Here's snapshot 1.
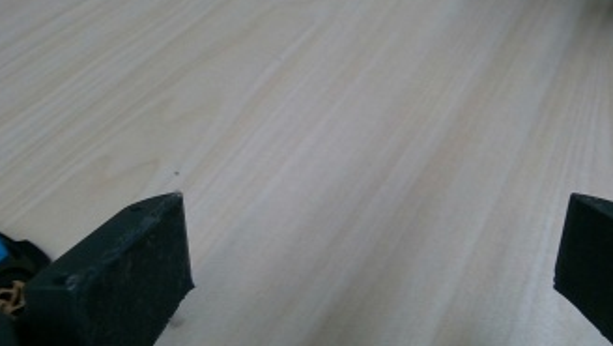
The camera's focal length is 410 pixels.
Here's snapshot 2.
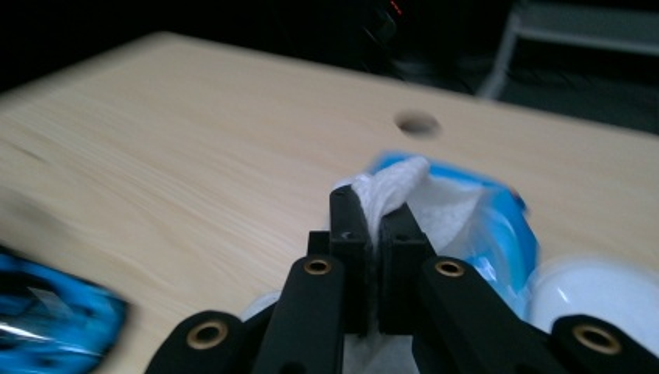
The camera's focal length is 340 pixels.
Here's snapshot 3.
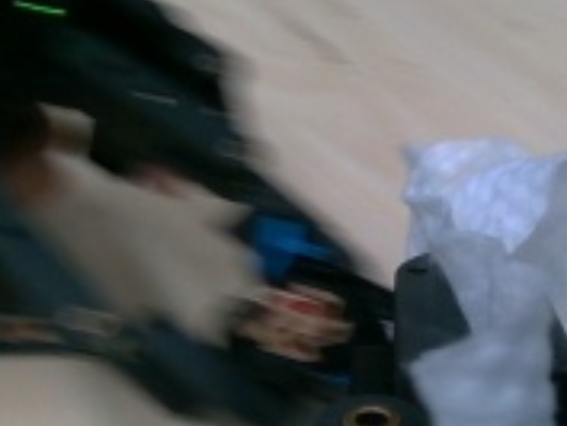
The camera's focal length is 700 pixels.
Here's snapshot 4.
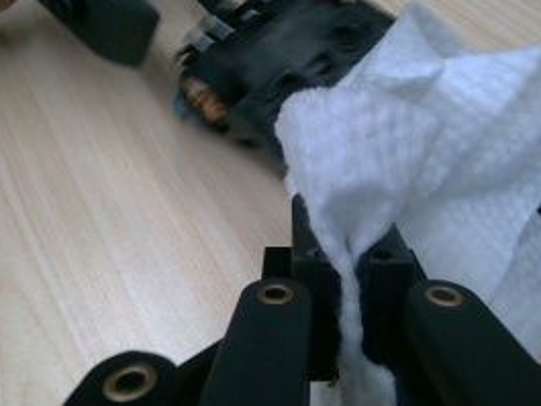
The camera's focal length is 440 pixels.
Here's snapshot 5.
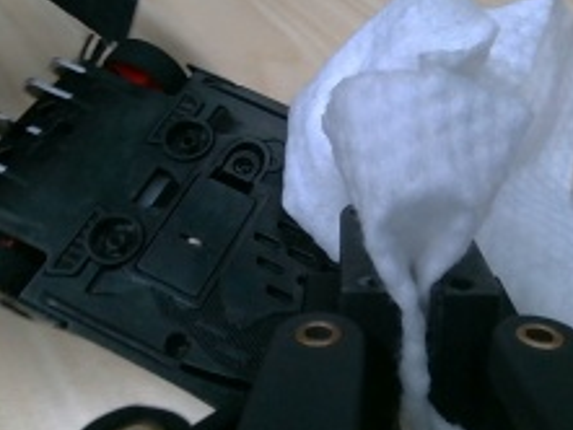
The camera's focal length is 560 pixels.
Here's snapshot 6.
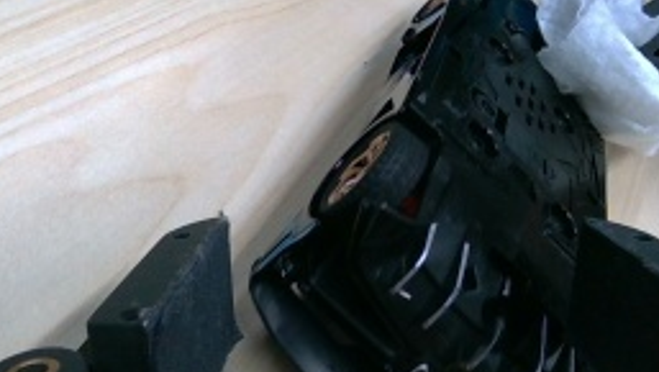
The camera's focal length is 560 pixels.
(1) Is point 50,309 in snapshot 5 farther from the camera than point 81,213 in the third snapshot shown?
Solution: No.
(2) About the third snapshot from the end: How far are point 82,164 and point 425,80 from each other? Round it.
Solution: 6 inches.
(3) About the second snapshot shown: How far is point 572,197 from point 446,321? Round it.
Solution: 13 inches.
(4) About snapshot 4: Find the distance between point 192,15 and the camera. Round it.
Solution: 9 inches.
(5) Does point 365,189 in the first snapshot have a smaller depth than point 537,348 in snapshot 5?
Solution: No.
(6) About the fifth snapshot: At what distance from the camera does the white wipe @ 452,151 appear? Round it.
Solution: 3 inches.
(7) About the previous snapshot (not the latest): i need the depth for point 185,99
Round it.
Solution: 6 inches.
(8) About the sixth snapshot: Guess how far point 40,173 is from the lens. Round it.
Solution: 5 inches.
